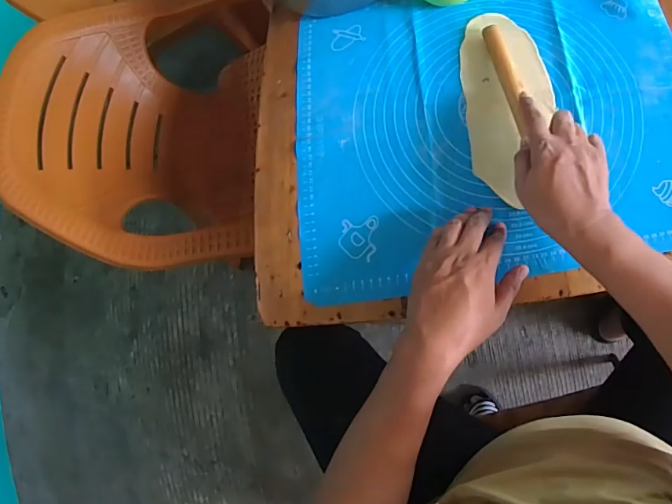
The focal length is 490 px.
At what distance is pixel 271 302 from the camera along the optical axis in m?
0.56

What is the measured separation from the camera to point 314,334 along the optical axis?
0.71 m

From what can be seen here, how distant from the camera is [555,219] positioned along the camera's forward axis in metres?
0.40

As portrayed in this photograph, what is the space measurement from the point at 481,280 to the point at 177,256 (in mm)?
531

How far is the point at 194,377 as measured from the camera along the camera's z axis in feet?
4.11

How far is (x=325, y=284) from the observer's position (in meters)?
0.54

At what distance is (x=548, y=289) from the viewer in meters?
0.46

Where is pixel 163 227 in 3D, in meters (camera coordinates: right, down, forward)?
(-0.491, -0.056, 1.300)

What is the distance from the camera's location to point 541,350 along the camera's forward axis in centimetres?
99.1

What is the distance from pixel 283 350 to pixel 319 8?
47.8cm

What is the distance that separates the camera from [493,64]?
510 mm

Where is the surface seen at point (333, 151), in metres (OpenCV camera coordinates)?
(-0.005, -0.116, 0.562)

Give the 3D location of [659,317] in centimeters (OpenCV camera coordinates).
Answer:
(26.2, 6.1, 33.2)

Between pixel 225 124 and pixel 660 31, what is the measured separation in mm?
854

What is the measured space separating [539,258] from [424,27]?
32.3 centimetres

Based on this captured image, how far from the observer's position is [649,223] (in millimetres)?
439
